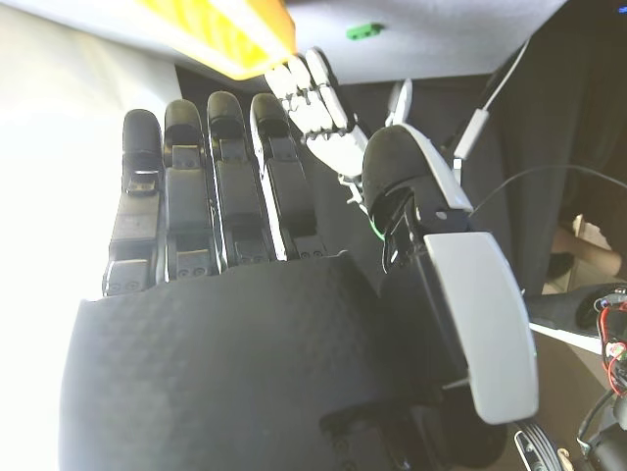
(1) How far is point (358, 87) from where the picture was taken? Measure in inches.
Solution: 29.7 in
